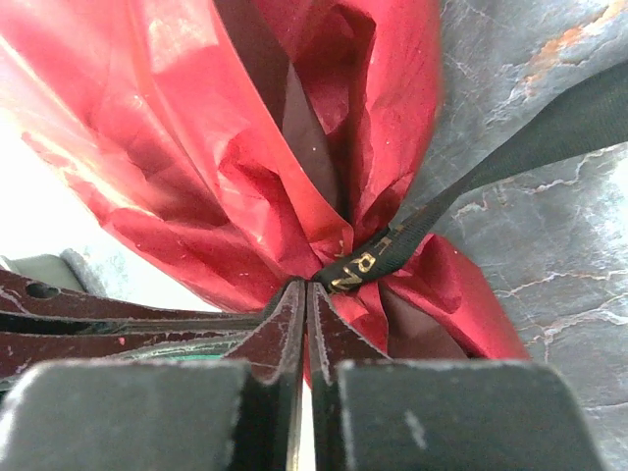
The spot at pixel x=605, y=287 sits 148 mm from the camera.
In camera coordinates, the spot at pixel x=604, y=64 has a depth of 131 mm.
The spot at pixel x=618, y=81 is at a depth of 128 mm.
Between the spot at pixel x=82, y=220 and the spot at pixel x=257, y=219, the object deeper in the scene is the spot at pixel x=82, y=220.
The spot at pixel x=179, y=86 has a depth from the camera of 123 mm.
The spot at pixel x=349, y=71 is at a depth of 130 mm.
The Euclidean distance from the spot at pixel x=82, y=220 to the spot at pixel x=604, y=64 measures 459 mm.
